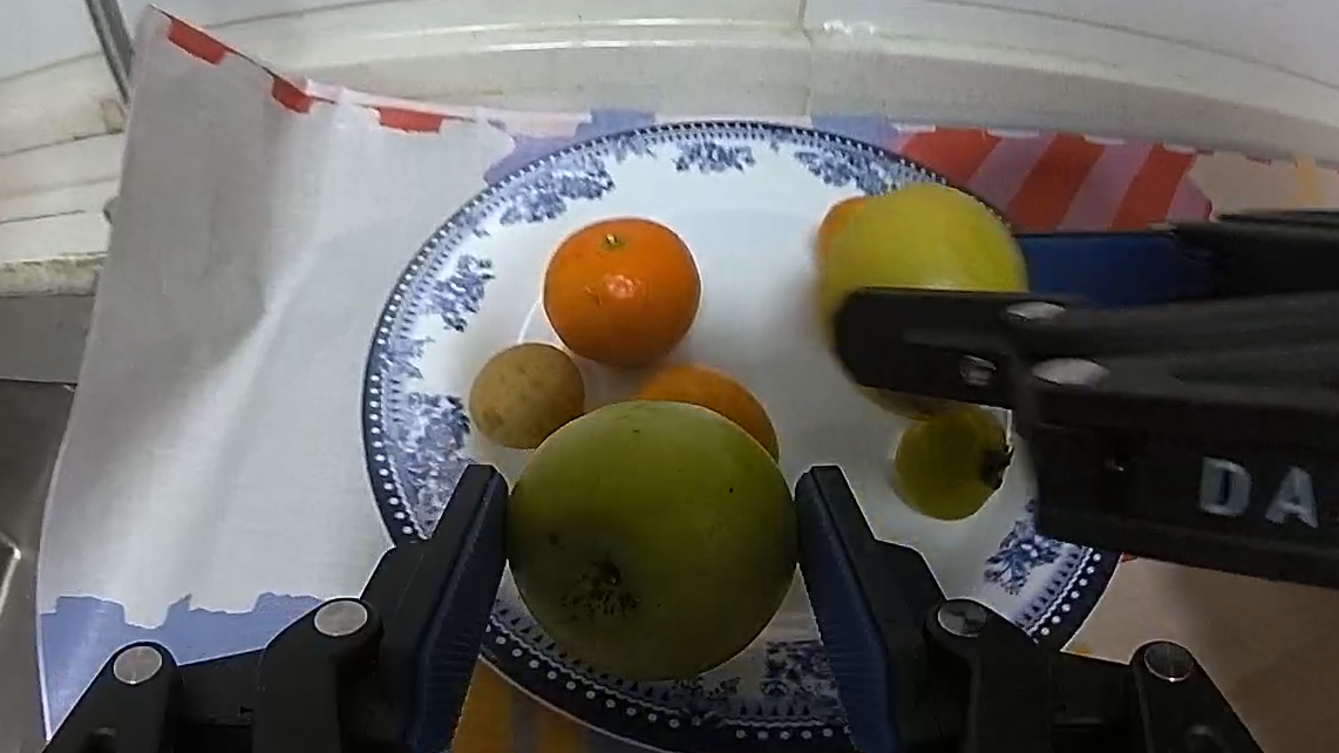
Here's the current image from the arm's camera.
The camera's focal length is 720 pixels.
- teleop here, will the large green fruit @ (648, 515) fit between the pads at 3 inches open? Yes or no?
- Yes.
- What is the true 3D distance from the large green fruit @ (648, 515) to the blue-rimmed plate @ (747, 192)? A rough figure will do.
- 7 inches.
